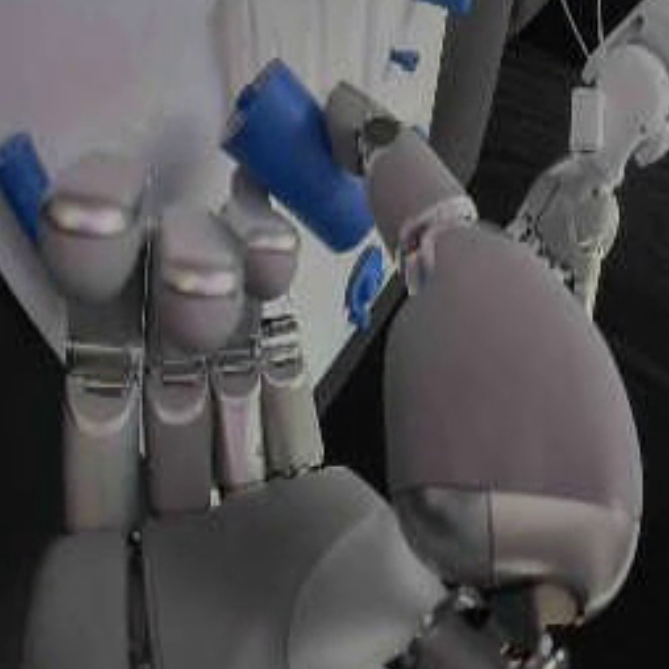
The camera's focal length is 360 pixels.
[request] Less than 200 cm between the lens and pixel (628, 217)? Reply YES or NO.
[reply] YES.
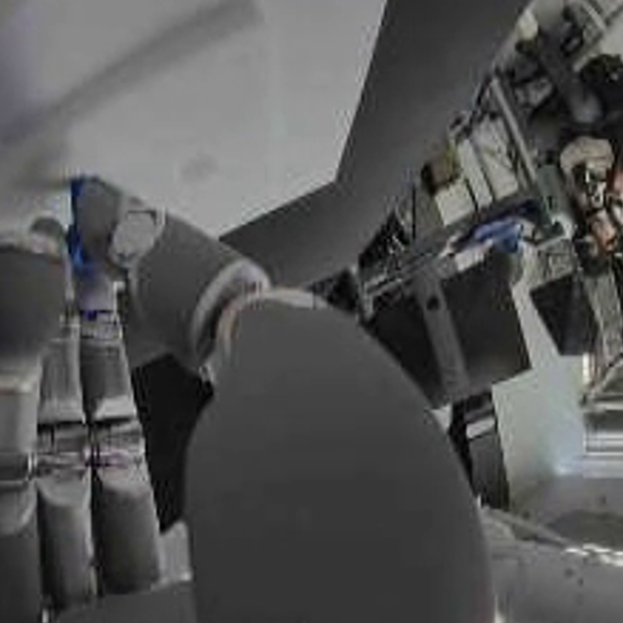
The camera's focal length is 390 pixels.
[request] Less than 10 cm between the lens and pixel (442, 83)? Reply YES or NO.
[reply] NO.
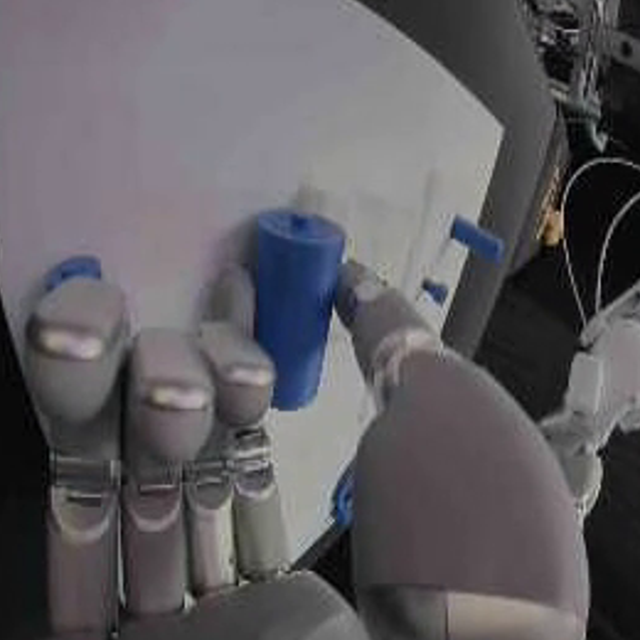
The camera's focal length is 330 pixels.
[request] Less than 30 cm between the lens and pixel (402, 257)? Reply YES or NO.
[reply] YES.
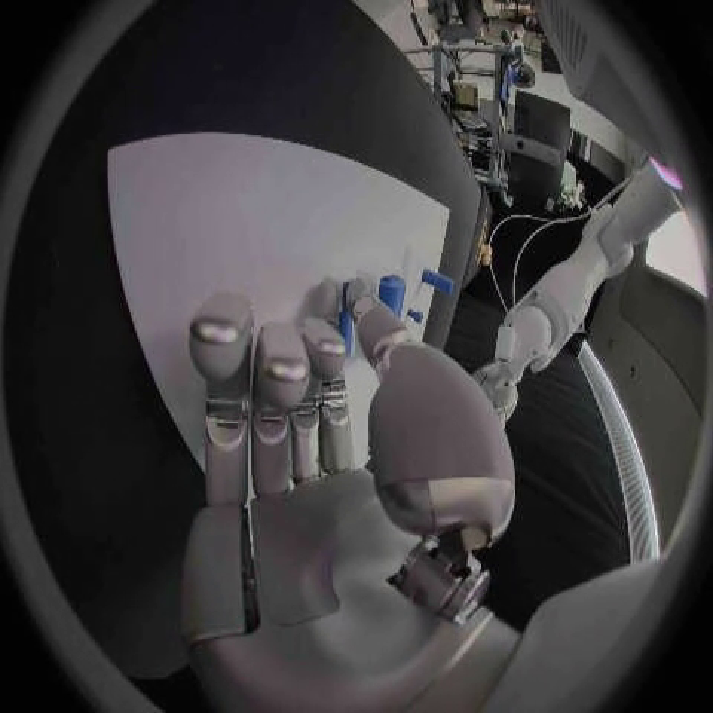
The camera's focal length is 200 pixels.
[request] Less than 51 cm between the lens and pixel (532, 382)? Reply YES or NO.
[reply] NO.
